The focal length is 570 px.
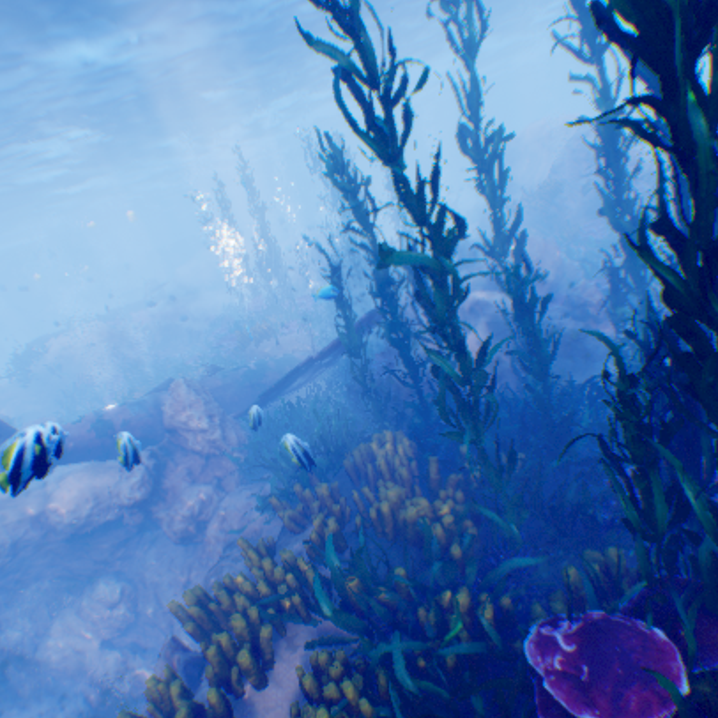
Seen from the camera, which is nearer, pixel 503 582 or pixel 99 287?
pixel 503 582

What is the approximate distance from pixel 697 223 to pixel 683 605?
281 cm

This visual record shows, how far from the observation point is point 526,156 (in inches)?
1318

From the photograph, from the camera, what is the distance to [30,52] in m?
18.2

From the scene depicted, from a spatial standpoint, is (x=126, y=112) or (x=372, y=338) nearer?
(x=372, y=338)

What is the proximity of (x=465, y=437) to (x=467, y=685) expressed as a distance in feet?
7.48

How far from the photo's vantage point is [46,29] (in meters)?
17.1

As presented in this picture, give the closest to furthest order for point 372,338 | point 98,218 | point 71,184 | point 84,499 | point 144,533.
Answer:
1. point 84,499
2. point 144,533
3. point 372,338
4. point 71,184
5. point 98,218

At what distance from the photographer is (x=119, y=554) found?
45.9 feet

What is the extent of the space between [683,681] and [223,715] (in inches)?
147

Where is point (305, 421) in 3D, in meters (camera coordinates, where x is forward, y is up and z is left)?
(13.60, -1.56, 1.36)

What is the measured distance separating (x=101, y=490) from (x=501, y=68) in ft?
219

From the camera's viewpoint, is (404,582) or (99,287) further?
(99,287)

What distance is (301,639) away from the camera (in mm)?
5662

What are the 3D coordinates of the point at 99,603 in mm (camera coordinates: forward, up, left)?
(12881, -5967, 6314)

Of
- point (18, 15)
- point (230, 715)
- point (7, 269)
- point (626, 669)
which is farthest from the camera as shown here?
point (7, 269)

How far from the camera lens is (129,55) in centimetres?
2171

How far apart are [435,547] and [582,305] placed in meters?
9.66

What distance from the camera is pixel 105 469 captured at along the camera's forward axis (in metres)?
13.7

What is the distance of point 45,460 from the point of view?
4334 millimetres

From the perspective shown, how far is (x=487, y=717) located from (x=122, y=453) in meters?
5.04

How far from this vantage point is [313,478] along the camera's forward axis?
33.0 feet

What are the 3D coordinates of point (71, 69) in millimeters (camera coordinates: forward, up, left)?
(20840, 10800, 10861)
